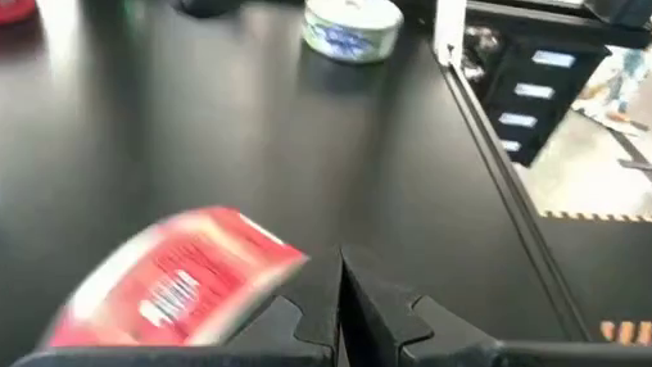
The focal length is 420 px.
please estimate depth for pixel (172, 249)
Round it.
~11 cm.
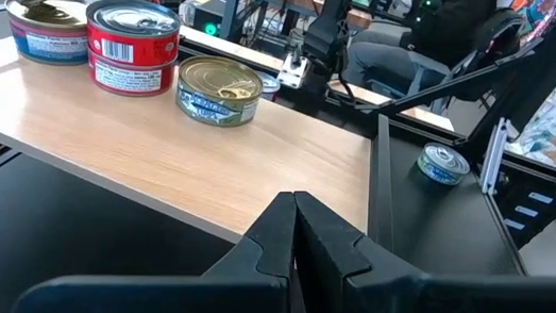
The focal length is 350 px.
please estimate depth for pixel (180, 112)
Round it.
~33 cm.
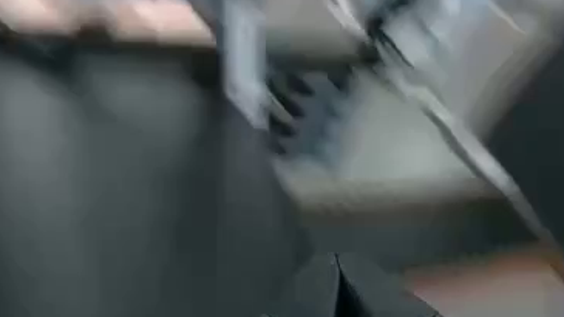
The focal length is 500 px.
please estimate depth for pixel (326, 305)
Round it.
~8 cm.
